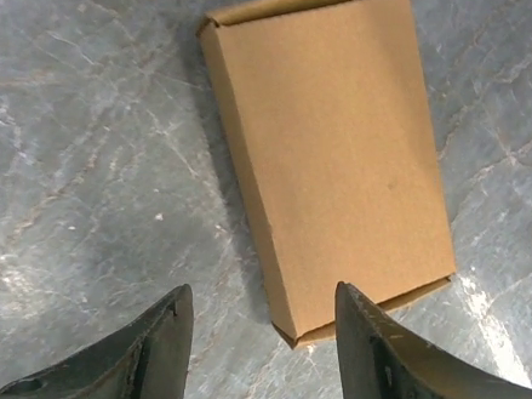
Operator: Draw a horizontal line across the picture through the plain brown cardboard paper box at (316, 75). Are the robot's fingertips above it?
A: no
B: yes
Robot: A: no
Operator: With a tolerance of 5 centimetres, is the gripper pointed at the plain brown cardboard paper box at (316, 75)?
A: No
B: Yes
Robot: B: Yes
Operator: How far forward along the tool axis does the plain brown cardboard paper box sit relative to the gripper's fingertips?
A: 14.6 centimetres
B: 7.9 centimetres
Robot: B: 7.9 centimetres
